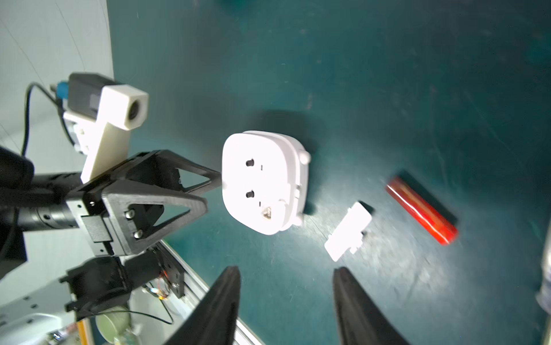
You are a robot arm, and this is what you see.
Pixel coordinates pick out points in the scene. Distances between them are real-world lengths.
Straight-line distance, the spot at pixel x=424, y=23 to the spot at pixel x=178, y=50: 333 mm.
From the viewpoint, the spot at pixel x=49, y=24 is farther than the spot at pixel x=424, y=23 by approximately 293 mm.
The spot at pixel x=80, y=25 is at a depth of 459 mm.
